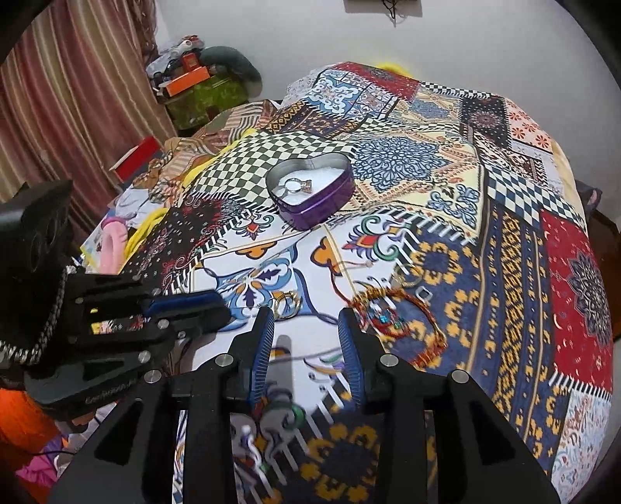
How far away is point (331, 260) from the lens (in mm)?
180

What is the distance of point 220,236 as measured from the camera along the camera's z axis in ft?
0.864

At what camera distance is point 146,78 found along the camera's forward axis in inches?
43.40

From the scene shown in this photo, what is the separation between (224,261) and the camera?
24.0cm

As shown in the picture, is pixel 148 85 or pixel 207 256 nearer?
pixel 207 256

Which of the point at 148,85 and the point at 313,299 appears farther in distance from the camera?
the point at 148,85

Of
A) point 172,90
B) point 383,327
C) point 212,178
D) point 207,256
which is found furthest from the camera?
point 172,90

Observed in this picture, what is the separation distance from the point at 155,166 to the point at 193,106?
0.779 m

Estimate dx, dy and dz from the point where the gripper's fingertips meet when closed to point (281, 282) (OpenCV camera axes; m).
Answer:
(-0.017, -0.017, 0.049)

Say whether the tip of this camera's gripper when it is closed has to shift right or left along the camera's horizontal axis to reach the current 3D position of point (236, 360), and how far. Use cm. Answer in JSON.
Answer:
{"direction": "left", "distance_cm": 2.5}

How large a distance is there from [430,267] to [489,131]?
545mm

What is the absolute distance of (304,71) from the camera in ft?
3.967

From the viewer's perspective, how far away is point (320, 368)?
0.126 m

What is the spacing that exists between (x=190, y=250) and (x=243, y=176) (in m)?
0.136

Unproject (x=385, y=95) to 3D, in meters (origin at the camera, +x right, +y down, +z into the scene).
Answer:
(0.216, -0.417, 0.496)

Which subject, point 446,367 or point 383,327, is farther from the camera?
point 383,327

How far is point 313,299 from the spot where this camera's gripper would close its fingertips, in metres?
0.035

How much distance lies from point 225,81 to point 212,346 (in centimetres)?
174.0

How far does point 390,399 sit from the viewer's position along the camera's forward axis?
2.29 inches

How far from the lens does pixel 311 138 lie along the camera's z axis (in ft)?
1.253

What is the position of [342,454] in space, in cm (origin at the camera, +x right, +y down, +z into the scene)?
(1.9, 9.3, 8.2)

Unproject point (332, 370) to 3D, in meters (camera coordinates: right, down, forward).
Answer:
(0.017, 0.065, 0.124)

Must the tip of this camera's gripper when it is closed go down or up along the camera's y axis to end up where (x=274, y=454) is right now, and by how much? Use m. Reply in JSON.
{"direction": "down", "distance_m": 0.059}

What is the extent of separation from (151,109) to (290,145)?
1.680m

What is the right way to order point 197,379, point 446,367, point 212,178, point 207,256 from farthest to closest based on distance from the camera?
point 212,178 → point 207,256 → point 446,367 → point 197,379

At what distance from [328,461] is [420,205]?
202 mm

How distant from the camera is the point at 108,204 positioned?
1021 millimetres
